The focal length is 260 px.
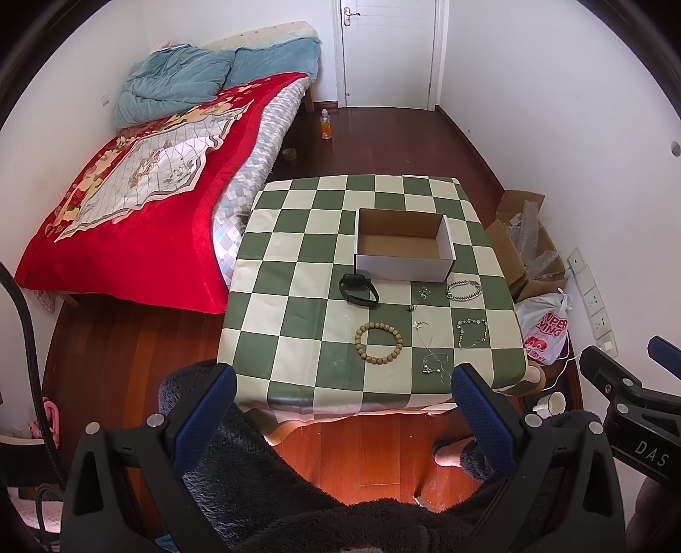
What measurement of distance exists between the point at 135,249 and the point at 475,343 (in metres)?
0.870

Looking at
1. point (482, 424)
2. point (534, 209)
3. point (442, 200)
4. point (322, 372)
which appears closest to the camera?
point (482, 424)

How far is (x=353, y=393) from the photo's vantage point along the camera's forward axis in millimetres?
389

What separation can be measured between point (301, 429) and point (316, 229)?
1.996 feet

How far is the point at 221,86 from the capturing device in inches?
54.37

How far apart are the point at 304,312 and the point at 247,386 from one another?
166mm

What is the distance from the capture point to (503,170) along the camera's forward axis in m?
1.193

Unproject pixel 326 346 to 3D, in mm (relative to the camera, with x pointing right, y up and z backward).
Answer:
(-27, -97, -434)

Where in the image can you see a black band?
(359, 288)

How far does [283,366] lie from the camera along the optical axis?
0.416 meters

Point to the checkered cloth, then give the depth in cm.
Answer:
[298,323], 45.7 cm

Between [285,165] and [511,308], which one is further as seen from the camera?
[285,165]

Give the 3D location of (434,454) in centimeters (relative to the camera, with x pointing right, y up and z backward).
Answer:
(29.1, -52.5, -66.6)

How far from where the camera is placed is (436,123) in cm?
185.3

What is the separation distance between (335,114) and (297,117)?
0.346 metres

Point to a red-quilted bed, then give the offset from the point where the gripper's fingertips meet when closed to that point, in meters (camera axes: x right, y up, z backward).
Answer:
[128,238], offset (-0.618, 0.179, -0.428)

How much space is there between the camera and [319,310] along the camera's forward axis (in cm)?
47.1

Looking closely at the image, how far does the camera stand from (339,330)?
1.469 ft

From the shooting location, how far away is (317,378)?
40.4 cm

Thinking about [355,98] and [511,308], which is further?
[355,98]
